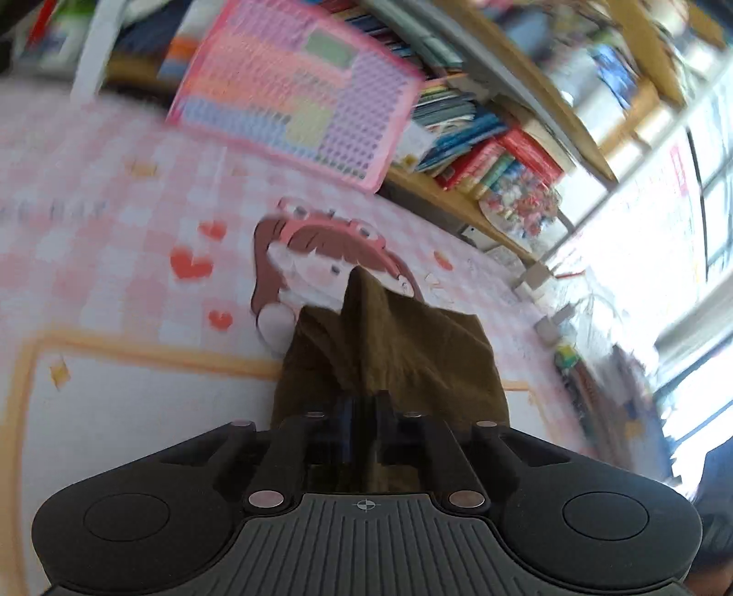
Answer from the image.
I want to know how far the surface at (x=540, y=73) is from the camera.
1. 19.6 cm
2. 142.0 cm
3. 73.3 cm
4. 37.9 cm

4. 37.9 cm

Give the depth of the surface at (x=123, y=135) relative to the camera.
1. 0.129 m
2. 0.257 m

2. 0.257 m

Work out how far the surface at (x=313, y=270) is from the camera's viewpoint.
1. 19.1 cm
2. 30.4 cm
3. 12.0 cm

2. 30.4 cm

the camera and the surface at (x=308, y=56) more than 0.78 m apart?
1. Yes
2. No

2. No

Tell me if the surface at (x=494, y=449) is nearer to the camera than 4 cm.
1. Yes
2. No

2. No

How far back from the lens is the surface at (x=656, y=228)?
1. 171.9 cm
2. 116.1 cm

2. 116.1 cm

